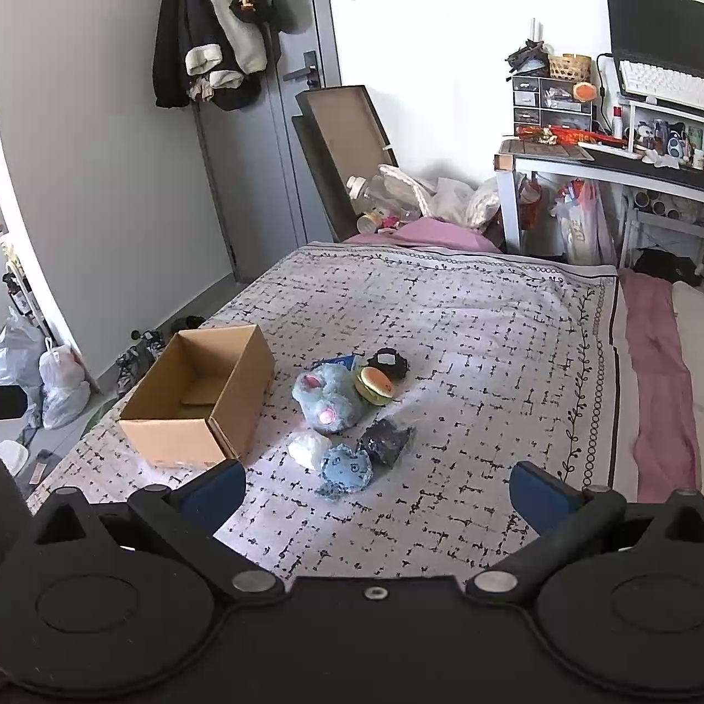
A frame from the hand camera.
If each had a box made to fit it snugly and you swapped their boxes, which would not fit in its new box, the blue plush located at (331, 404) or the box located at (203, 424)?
the box
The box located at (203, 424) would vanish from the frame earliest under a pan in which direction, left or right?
right
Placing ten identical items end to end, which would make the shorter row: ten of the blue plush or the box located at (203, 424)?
the blue plush
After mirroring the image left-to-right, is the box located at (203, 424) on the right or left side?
right
